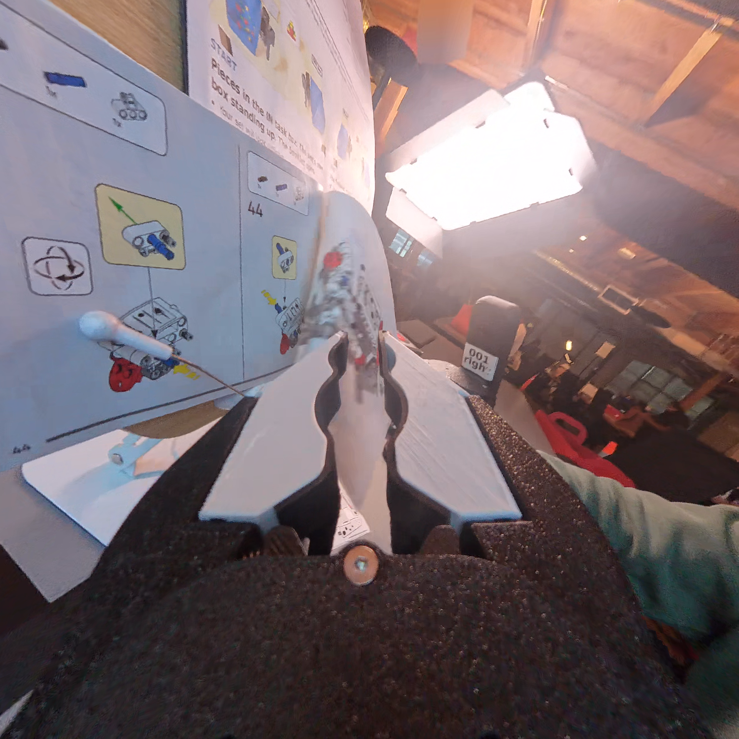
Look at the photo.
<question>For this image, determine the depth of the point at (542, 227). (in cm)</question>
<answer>56.5 cm</answer>
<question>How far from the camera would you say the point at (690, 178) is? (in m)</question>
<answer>2.974 m</answer>
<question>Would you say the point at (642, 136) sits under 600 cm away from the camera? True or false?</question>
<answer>true</answer>
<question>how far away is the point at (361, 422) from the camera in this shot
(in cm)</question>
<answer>18.1 cm</answer>
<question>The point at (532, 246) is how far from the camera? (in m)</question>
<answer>0.587 m</answer>
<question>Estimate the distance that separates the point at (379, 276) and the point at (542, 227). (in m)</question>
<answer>0.492 m</answer>
